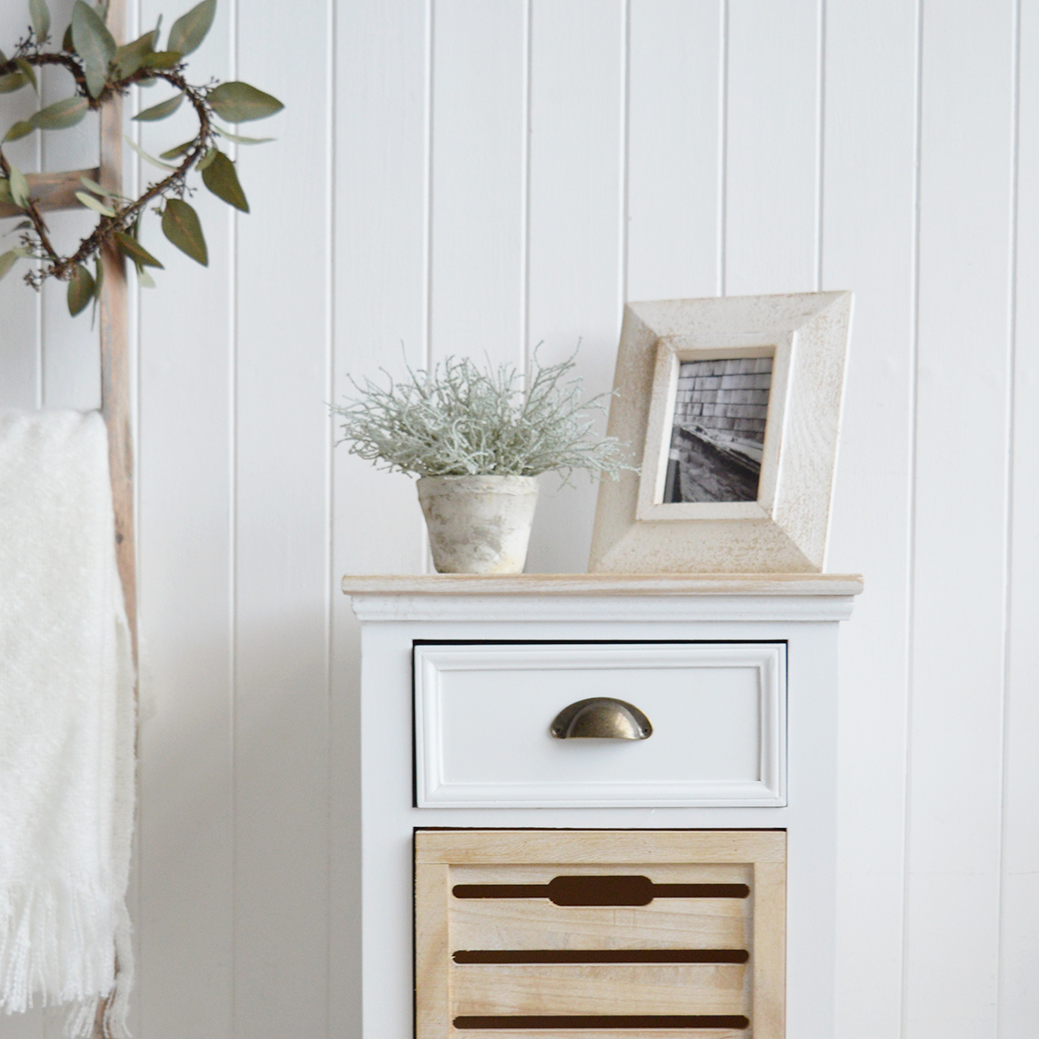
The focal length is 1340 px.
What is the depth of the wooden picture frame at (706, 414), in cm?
146.3
